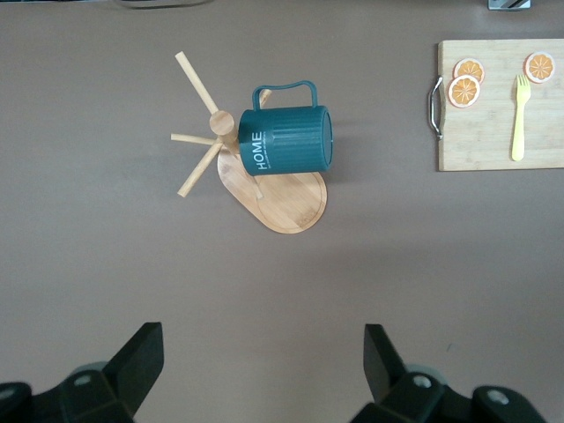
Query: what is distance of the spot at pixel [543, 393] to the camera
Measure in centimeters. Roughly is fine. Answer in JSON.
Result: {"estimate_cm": 70}
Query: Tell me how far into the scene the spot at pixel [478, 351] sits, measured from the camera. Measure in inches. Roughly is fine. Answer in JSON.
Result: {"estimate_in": 27}
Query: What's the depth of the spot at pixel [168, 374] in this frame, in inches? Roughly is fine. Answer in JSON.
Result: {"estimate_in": 25}
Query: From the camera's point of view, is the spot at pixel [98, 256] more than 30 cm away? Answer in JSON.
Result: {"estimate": true}
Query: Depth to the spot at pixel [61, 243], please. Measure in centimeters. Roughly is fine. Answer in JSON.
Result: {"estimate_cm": 62}
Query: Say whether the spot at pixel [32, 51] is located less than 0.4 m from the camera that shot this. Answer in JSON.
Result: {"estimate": false}
